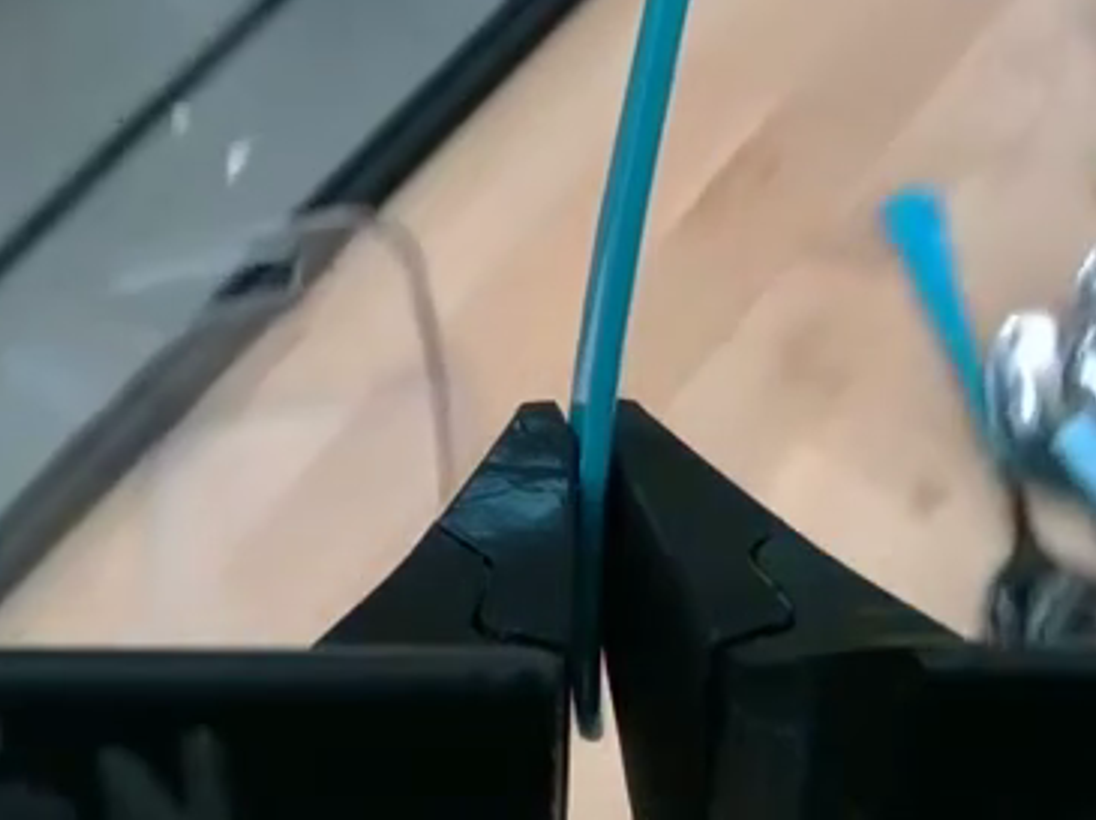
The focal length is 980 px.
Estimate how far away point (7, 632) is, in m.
0.401
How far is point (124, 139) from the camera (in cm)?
176.6
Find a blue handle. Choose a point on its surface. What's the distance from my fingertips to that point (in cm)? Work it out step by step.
Where the fingertips would meet: at (557, 458), depth ≈ 11.0 cm
Blue handle: at (911, 214), depth ≈ 37.4 cm
Forward = object depth - fingertip depth = 37.4 - 11.0 = 26.4 cm
Right of the fingertips ≈ 16.1 cm
Down from the fingertips ≈ -4.7 cm
Straight-line distance = sqrt(forward^2 + right^2 + down^2) = sqrt(26.4^2 + 16.1^2 + (-4.7)^2) = 31.3 cm
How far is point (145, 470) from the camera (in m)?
0.418
